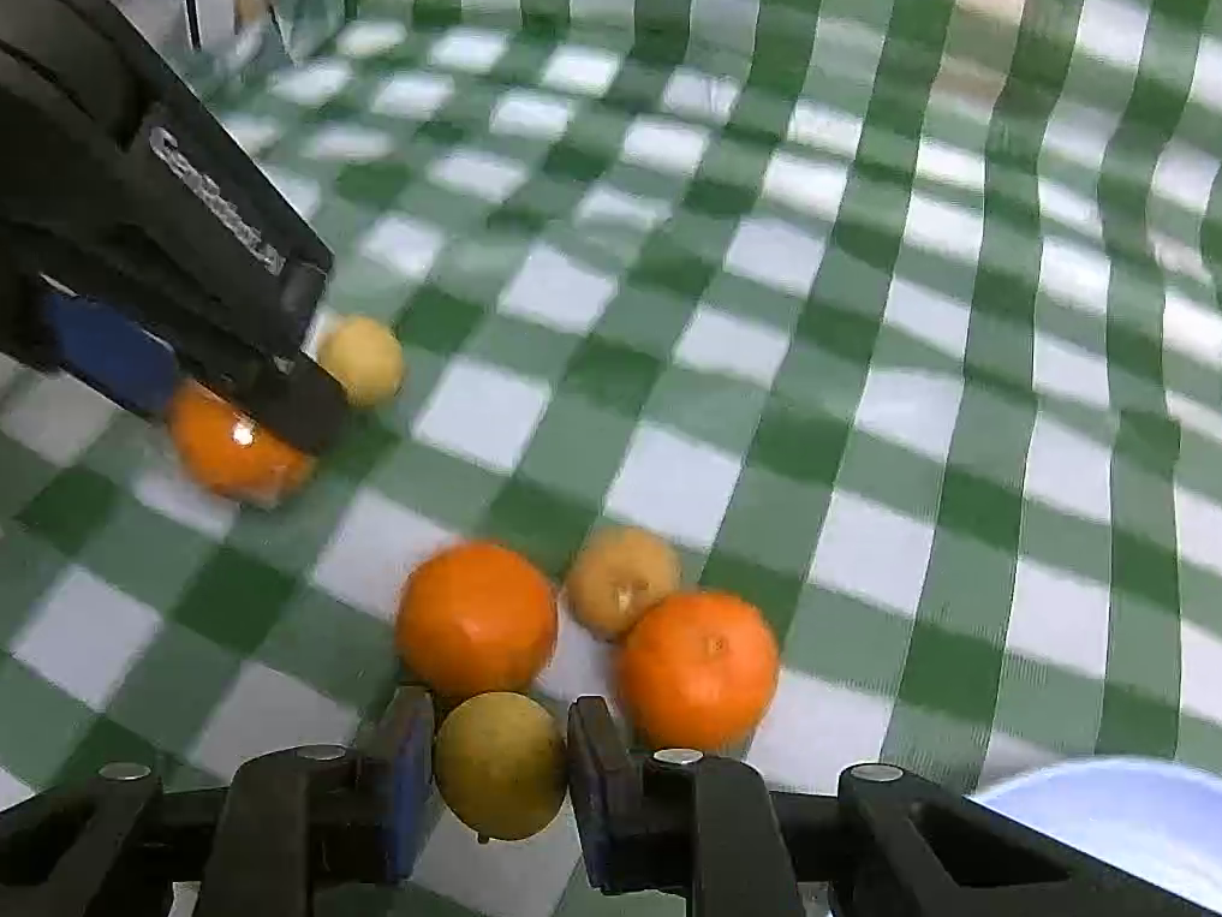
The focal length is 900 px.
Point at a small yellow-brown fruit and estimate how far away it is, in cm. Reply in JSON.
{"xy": [626, 573], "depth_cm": 21.7}
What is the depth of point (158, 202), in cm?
10.2
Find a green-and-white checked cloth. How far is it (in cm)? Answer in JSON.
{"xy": [900, 156], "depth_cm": 35.5}
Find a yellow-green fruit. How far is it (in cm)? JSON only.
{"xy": [499, 748], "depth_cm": 13.4}
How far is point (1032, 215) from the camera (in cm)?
32.7
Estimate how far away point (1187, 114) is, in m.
0.299
